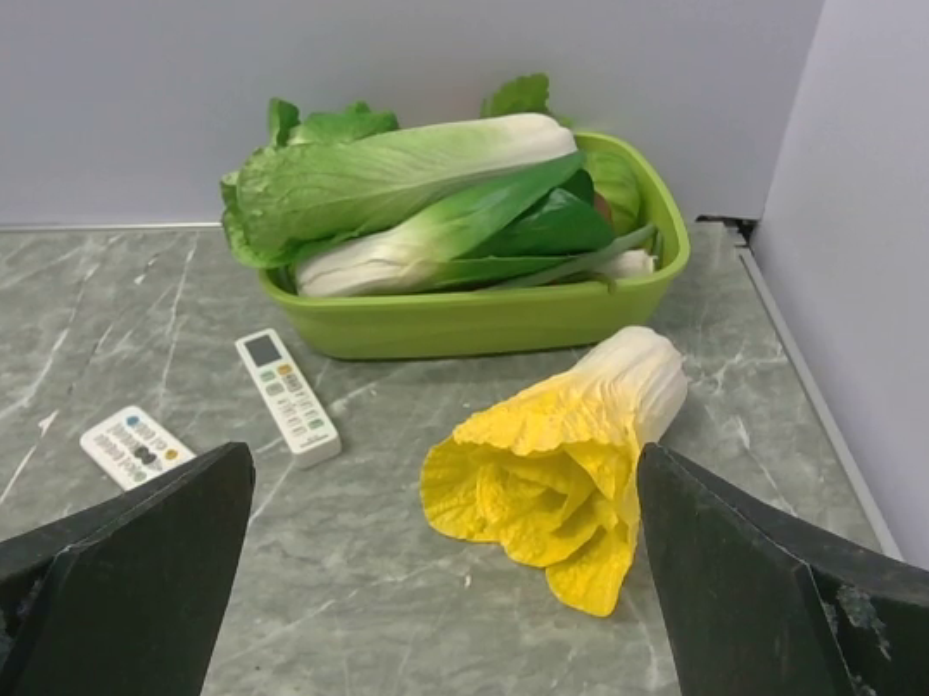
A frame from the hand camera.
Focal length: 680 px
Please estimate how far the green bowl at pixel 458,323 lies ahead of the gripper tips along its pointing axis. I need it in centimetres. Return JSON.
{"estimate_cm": 28.8}
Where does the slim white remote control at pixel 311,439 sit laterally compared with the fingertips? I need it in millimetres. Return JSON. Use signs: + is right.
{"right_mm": -107}
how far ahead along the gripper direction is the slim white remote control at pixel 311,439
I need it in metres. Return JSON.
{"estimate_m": 0.197}
